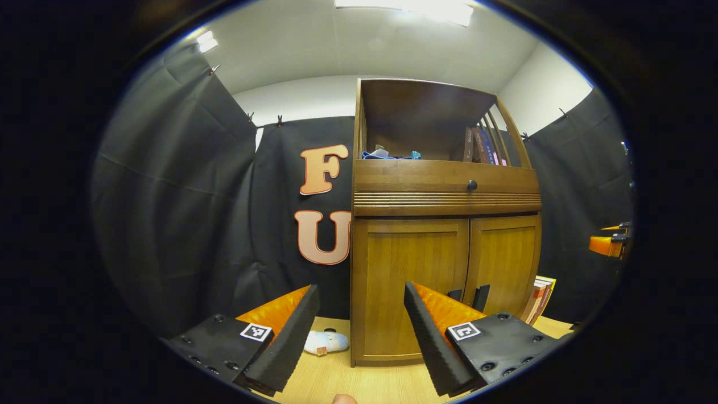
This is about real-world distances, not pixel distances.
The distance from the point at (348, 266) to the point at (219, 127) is 102.9 centimeters.
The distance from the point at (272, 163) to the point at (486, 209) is 109.3 centimeters.
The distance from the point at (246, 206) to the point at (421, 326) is 99.3 centimeters.
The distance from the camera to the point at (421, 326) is 8.3 centimeters.
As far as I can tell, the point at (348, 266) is 88.6 centimeters from the camera.
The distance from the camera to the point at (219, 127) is 60.5 centimeters.
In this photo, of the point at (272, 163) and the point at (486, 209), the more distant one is the point at (272, 163).
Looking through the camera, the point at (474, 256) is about 35.4 centimeters away.
